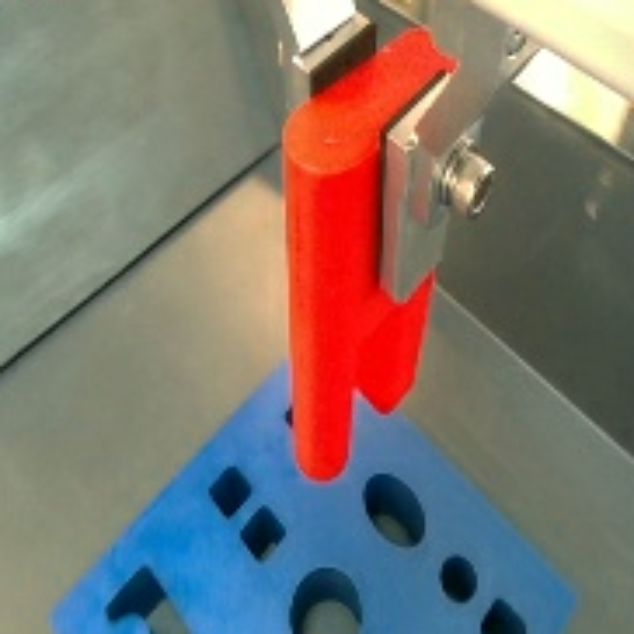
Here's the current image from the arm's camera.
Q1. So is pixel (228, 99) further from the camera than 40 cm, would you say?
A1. yes

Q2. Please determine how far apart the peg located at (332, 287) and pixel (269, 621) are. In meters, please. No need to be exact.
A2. roughly 0.24 m

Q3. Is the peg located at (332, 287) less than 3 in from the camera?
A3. no

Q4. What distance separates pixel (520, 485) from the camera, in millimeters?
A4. roughly 404 mm

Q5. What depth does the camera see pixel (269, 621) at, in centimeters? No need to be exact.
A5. roughly 32 cm

